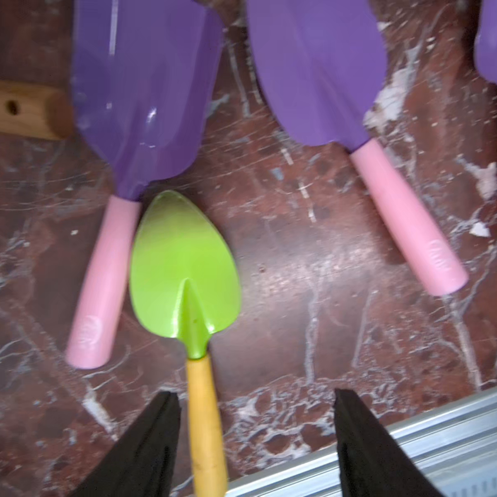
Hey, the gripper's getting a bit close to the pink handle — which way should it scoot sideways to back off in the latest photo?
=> left
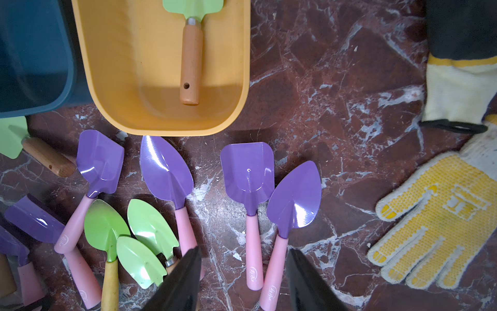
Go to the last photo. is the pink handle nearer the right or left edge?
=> left
